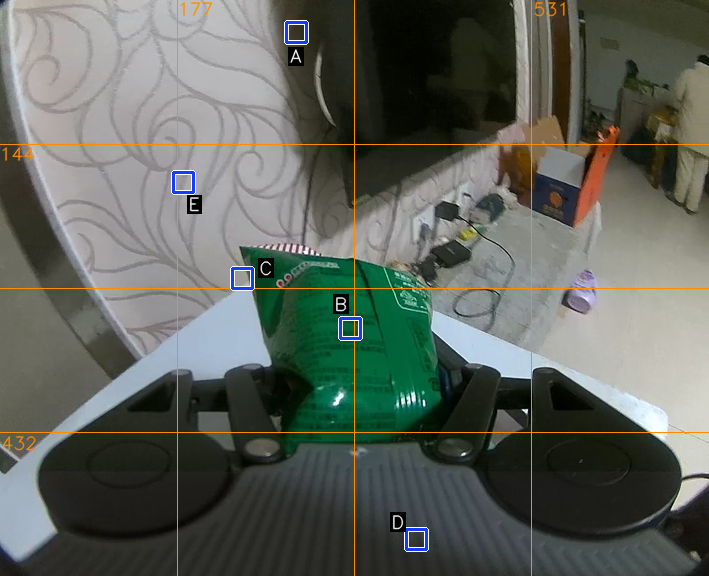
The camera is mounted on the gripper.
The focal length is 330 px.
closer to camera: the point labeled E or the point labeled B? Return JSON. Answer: {"estimate": "point labeled B"}
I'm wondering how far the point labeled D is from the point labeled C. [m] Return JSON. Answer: {"estimate_m": 0.575}
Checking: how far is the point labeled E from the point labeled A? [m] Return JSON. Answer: {"estimate_m": 0.321}
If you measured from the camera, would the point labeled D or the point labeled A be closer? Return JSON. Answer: {"estimate": "point labeled D"}
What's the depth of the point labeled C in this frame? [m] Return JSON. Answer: {"estimate_m": 0.569}
